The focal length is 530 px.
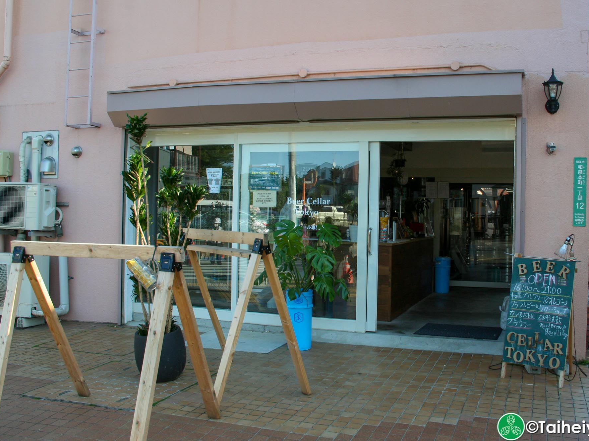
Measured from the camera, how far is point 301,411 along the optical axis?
4328 millimetres

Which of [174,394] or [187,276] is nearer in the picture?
[174,394]

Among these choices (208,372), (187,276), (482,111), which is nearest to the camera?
(208,372)

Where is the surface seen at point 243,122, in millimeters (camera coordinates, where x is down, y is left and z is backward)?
(-1280, 667, -6922)

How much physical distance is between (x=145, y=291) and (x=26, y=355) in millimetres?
1548

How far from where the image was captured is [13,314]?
4.01 meters

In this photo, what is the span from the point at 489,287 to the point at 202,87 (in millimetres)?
7262

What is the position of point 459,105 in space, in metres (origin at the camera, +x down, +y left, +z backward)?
(-1.27, -1.81, -5.78)

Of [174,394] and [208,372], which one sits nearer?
[208,372]

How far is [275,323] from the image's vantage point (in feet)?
22.9

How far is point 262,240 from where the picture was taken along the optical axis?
4.18 metres

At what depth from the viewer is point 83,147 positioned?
761 centimetres

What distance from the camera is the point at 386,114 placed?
6154 millimetres

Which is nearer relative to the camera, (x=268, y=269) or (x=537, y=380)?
(x=268, y=269)

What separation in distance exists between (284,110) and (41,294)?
136 inches

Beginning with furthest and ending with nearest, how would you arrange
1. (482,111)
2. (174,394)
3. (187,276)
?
(187,276)
(482,111)
(174,394)

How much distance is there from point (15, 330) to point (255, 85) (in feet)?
15.2

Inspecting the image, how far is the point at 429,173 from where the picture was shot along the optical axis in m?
11.0

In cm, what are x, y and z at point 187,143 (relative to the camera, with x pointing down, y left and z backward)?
(-109, 150, -748)

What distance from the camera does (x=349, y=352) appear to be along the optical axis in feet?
20.0

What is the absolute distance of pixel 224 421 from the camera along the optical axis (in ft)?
13.6

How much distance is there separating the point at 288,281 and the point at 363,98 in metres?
2.28

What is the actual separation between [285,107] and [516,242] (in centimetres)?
307
